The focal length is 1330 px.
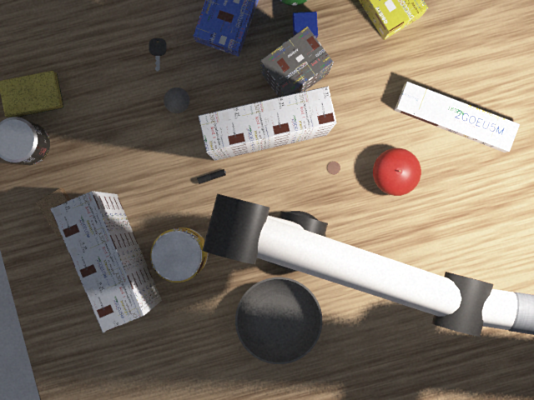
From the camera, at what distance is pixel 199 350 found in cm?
204.2

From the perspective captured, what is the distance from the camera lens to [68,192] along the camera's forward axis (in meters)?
2.044

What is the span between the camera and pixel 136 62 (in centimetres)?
204.6

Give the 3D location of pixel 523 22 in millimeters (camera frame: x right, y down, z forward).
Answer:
(396, -273, 2047)

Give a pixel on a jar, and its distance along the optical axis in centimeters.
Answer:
(178, 254), 189.4 centimeters

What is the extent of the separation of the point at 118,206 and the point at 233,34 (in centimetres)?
30.9

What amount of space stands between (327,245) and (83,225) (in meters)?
0.322

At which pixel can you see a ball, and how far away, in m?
(176, 100), 2.006 m

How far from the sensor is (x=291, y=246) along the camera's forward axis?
5.640ft

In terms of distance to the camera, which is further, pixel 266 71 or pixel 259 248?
pixel 266 71

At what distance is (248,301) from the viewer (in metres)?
2.024

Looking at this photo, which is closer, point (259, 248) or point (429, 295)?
point (259, 248)

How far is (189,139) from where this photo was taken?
204.5 centimetres

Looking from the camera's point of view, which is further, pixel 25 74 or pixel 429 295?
pixel 25 74

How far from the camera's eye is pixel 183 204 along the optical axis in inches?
80.47

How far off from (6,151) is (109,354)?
14.09 inches

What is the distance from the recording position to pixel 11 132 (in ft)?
6.308

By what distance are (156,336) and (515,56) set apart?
702 mm

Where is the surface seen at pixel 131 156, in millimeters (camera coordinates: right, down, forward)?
(-209, -67, 2045)
